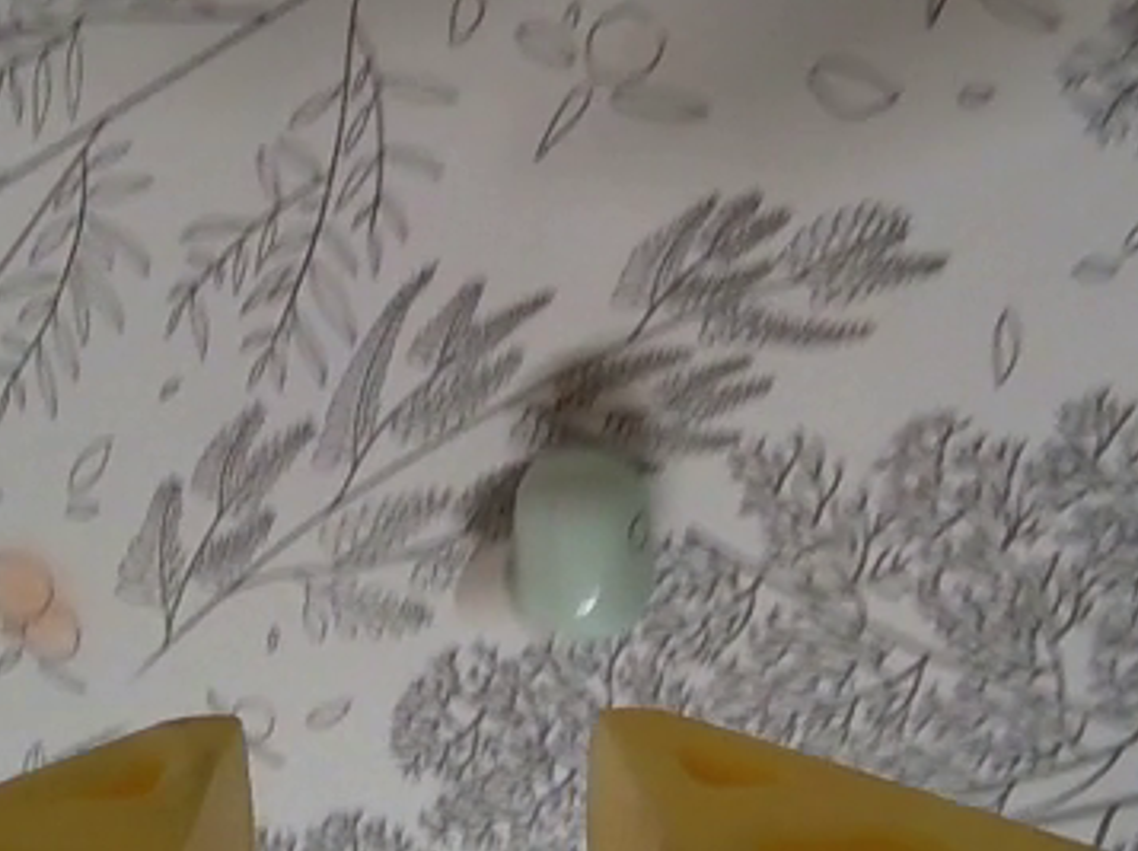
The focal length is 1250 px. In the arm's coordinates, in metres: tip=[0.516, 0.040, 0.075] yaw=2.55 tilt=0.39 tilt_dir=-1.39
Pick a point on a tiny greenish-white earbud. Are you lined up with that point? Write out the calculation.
Tiny greenish-white earbud: pixel (581, 546)
Spot straight below the gripper: (529, 557)
Offset right in the picture ≈ 0.005 m
Offset up in the picture ≈ 0.001 m
Picture right, in the arm's axes = (cos(yaw), sin(yaw)) = (cos(2.55), sin(2.55)) = (-0.830, 0.558)
Picture up, in the arm's axes = (-sin(yaw), cos(yaw)) = (-0.558, -0.830)
Move = offset right · picture right + offset up · picture up = 0.005 · (-0.830, 0.558) + 0.001 · (-0.558, -0.830) = (-0.005, 0.002) m
Goal = tip + move = (0.516, 0.040) + (-0.005, 0.002) = (0.511, 0.042) m
Length of the move = √((-0.005)² + 0.002²) = 0.005 m
Lined up (within 0.02 m)? 0.005 < 0.02, so yes
